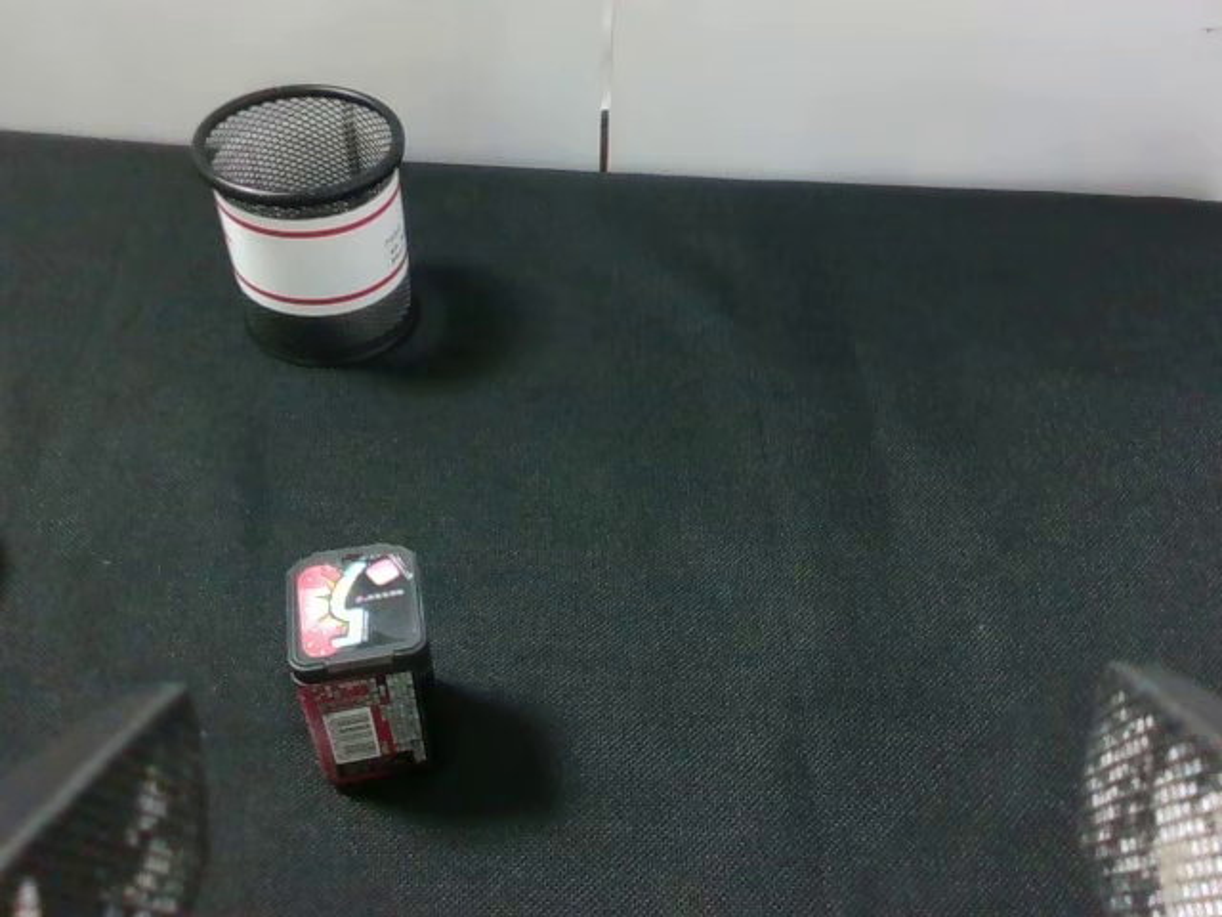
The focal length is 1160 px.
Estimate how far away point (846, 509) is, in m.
0.499
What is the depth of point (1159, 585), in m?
0.479
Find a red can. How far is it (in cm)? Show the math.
Pixel: (358, 644)
Edge pixels: (292, 673), (428, 654)
Size in the image = √((428 - 292)² + (673 - 654)²) = 137 px
Real size ≈ 4.0 cm
Distance = focal length × real size / size in the image = 1160 × 4.0 / 137 = 33.9 cm
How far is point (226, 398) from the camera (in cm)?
52.9
